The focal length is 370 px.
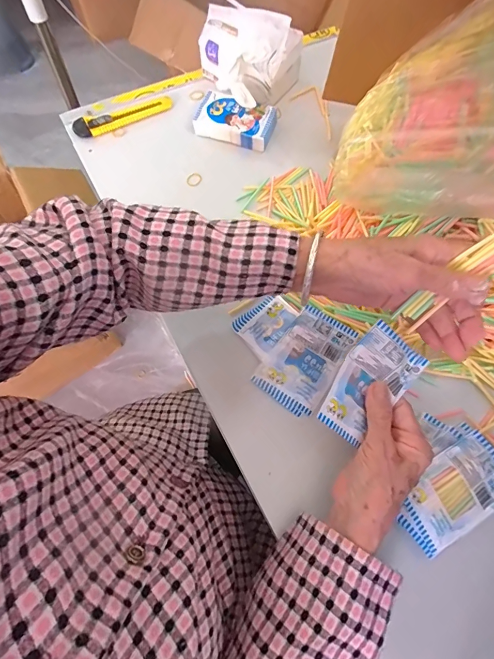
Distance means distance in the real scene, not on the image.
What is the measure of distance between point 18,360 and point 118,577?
0.542 feet

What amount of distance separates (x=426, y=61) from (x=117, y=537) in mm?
575

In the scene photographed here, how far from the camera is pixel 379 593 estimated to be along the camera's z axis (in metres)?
0.277

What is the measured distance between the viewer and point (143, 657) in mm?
209

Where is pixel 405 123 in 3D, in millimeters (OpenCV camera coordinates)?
(193, -250, 448)

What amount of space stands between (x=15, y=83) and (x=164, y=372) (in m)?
1.397

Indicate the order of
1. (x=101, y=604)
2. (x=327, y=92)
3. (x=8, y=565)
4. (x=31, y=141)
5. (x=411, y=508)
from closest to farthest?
(x=8, y=565) → (x=101, y=604) → (x=411, y=508) → (x=327, y=92) → (x=31, y=141)

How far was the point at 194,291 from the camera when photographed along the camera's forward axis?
0.320m

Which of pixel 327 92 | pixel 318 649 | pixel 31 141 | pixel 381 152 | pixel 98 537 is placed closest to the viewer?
pixel 98 537

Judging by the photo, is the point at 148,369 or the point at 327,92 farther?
the point at 148,369

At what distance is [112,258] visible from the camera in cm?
29.6

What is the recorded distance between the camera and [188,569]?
0.260m

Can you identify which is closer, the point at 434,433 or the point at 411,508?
the point at 411,508

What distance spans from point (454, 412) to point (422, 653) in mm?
222

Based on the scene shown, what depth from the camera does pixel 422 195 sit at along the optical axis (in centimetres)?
32.6

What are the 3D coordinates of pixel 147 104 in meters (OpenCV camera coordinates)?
(-0.150, -0.338, 0.554)

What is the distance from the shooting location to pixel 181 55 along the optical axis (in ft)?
2.830

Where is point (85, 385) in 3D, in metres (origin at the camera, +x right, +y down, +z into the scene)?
(-0.460, 0.158, 1.049)

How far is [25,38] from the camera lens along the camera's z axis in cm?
141.3

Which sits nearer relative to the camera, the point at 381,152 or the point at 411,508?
the point at 411,508

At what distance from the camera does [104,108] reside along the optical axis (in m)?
0.546

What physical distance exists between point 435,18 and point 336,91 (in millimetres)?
132

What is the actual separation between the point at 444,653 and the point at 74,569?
33.7 centimetres
